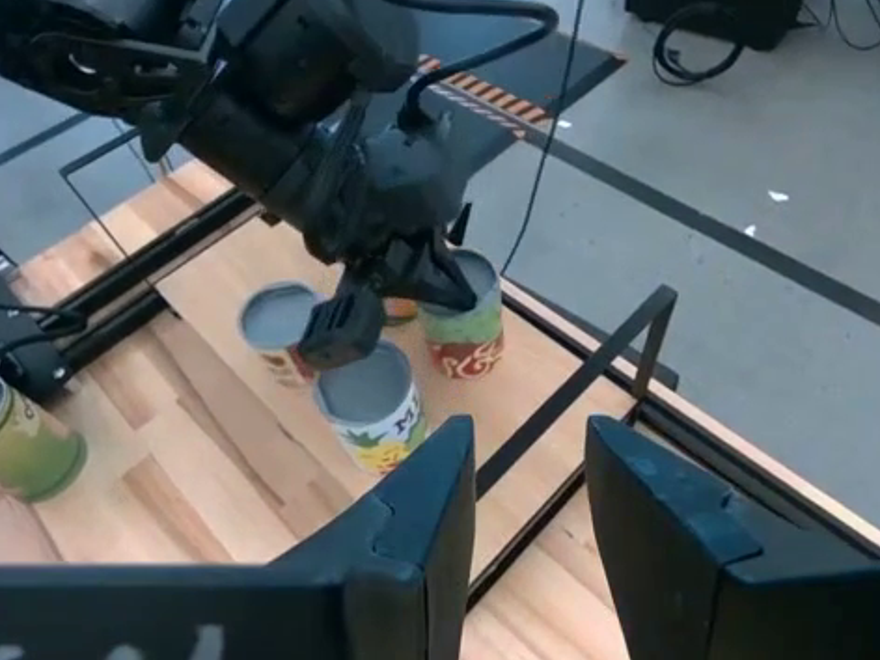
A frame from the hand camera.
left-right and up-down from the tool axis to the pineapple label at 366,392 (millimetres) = left 83; down 117
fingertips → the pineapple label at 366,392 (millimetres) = 296
